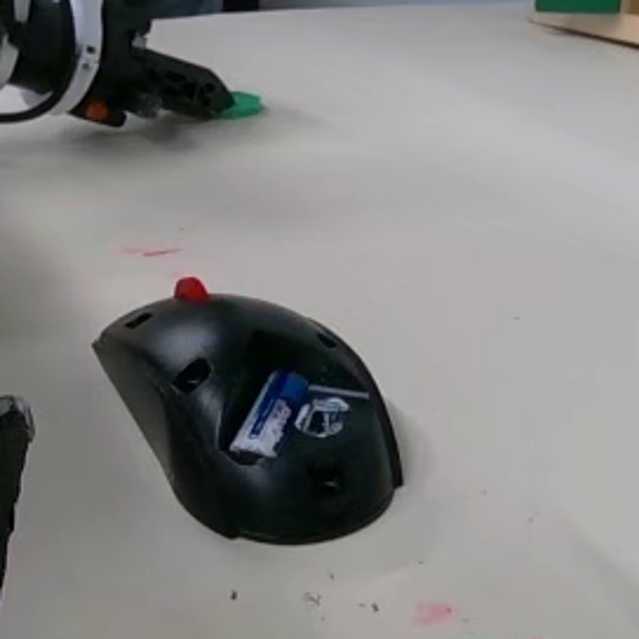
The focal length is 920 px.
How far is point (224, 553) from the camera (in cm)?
22.0
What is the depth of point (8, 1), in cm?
42.9
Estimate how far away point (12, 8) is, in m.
0.431
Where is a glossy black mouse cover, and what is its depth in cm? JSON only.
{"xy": [198, 362], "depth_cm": 24.2}
